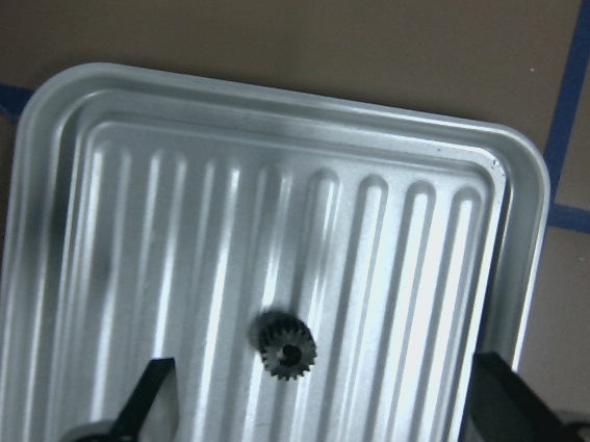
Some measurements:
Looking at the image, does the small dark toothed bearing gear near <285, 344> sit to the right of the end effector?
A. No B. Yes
A.
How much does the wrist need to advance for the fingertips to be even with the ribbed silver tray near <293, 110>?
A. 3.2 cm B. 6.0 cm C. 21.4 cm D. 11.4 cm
A.
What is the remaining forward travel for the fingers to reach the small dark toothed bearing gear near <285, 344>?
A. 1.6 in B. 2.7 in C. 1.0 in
C.
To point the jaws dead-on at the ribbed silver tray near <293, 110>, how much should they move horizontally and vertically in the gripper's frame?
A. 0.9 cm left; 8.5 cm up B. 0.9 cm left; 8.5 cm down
A.
